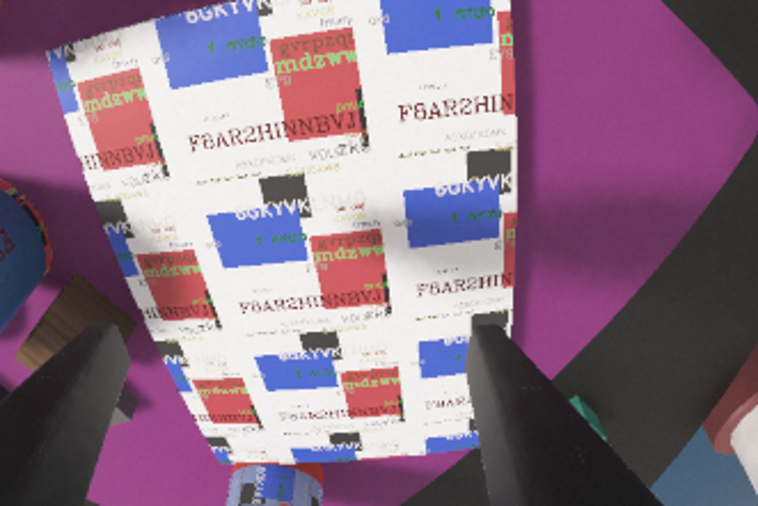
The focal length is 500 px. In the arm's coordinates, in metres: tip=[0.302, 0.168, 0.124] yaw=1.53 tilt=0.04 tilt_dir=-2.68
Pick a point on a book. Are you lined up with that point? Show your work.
Book: at (312, 204)
Where the gripper would land: (313, 200)
Error right in the picture ≈ -0.001 m
Error up in the picture ≈ -0.002 m
Picture right, in the arm's axes = (cos(yaw), sin(yaw)) = (cos(1.53), sin(1.53)) = (0.041, 0.999)
Picture up, in the arm's axes = (-sin(yaw), cos(yaw)) = (-0.999, 0.041)
Move = error right × picture right + error up × picture up = -0.001 × (0.041, 0.999) + (-0.002) × (-0.999, 0.041) = (0.002, -0.001) m
Target = tip + move = (0.302, 0.168) + (0.002, -0.001) = (0.304, 0.167) m
Distance to move = √(0.002² + (-0.001)²) = 0.002 m
Lined up (within 0.02 m)? 0.002 < 0.02, so yes
